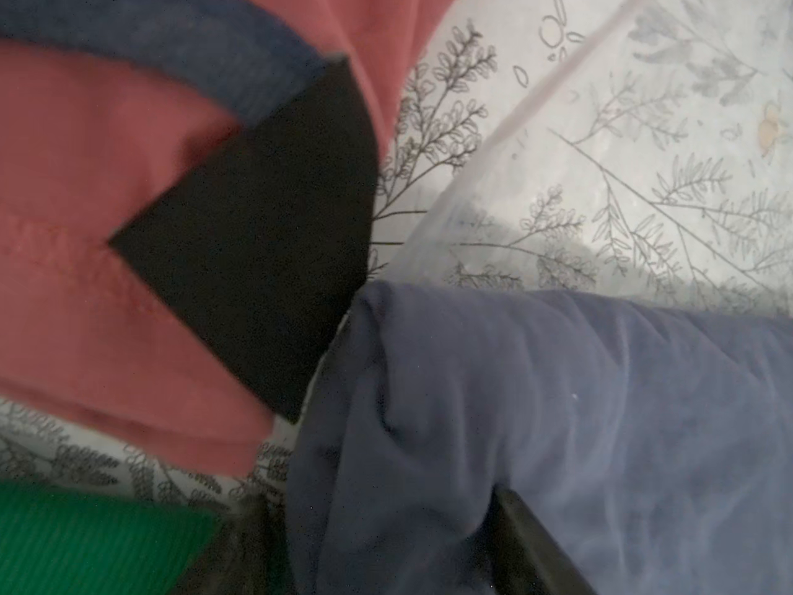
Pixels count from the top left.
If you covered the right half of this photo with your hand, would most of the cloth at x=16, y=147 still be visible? yes
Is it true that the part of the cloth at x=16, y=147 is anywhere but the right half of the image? yes
